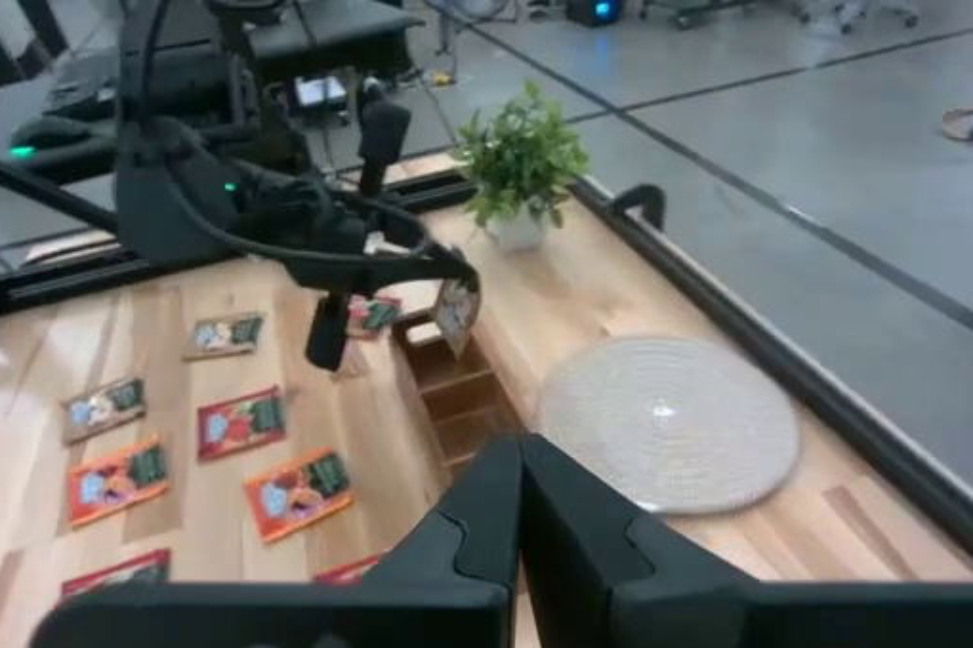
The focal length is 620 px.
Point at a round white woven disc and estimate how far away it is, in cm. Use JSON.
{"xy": [668, 416], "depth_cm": 48.6}
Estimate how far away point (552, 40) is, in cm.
463.1
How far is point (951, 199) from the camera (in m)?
2.285
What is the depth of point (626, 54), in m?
4.159
